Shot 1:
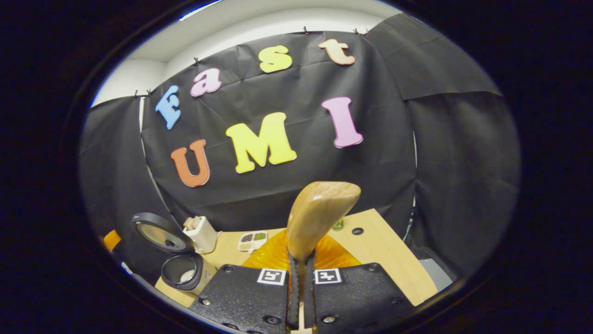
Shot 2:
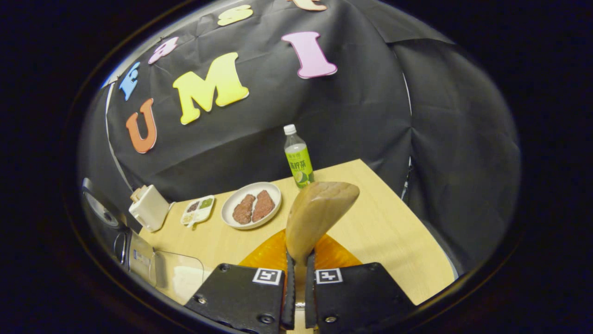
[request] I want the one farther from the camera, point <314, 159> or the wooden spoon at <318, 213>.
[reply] point <314, 159>
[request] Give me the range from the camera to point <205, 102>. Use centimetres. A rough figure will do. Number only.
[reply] 49
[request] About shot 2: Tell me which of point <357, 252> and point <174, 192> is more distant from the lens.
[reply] point <174, 192>
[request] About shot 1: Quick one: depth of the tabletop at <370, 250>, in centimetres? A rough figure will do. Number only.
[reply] 43
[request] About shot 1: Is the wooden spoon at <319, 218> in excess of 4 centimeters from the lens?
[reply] yes
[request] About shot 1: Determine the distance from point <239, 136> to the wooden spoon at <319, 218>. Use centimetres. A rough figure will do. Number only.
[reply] 81
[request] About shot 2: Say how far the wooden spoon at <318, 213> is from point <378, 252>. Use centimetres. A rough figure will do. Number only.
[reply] 24
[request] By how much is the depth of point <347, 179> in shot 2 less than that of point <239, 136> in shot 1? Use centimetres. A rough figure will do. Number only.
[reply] 34
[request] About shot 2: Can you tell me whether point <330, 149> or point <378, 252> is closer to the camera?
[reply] point <378, 252>
